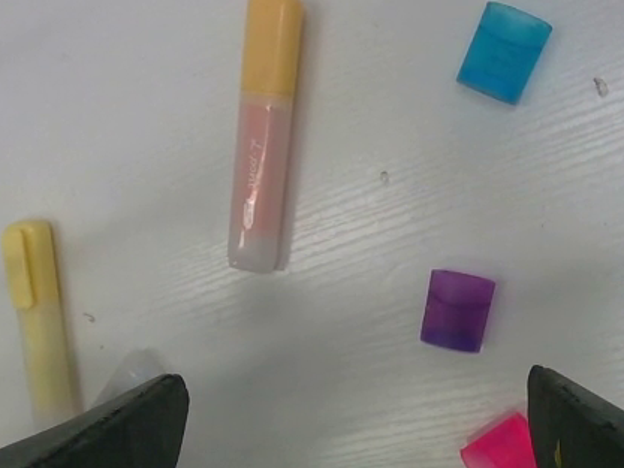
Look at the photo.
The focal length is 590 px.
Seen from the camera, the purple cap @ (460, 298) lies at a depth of 0.239 m.
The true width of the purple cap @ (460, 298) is 0.024 m.
